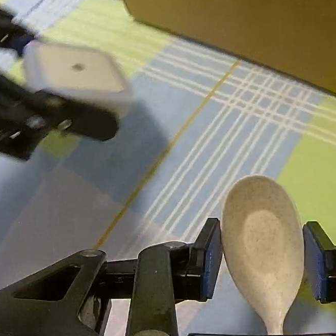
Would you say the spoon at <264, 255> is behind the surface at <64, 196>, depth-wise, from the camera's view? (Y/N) N
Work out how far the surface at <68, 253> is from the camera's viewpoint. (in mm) 241 millimetres from the camera.
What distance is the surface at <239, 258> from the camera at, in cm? Roughly 13.3 centimetres from the viewpoint.
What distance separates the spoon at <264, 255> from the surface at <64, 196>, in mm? Just about 172 millimetres.
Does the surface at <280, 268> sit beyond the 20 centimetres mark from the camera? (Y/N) N
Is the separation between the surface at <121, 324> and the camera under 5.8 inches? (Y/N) N
